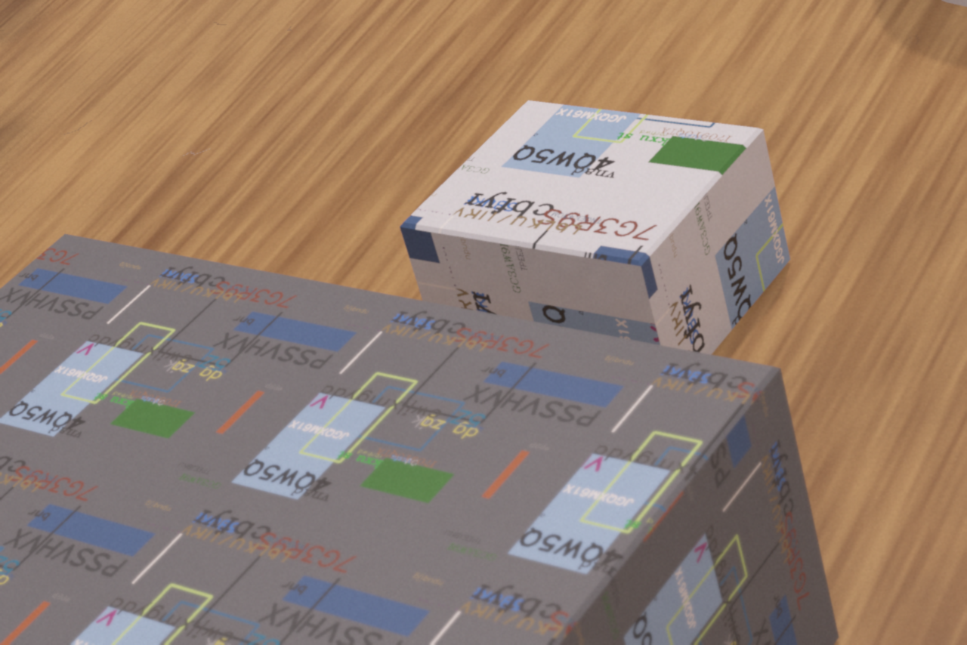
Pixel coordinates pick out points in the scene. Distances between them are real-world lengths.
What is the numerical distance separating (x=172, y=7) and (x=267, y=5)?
0.034m

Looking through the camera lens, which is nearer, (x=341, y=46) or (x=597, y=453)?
(x=597, y=453)

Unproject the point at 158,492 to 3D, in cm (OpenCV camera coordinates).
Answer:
(-5.6, 2.9, 41.1)

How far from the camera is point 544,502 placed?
382 mm

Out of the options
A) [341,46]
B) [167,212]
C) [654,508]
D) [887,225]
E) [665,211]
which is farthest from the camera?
[341,46]

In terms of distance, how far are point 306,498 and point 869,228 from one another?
0.614 ft

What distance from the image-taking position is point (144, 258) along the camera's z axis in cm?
47.7

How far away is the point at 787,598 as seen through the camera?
1.353ft

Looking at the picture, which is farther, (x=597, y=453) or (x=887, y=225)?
(x=887, y=225)

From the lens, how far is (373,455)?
404 mm

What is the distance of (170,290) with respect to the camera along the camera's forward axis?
465 millimetres

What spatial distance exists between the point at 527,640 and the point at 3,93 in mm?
396

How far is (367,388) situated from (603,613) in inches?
2.99

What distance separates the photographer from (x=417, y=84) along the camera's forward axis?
0.646 metres

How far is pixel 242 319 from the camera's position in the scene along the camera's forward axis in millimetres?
450

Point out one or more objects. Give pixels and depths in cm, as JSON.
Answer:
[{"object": "box", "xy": [606, 226], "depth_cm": 49.6}]

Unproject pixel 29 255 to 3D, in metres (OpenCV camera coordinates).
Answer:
(-0.118, -0.017, 0.621)

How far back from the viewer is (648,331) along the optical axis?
49.3 cm
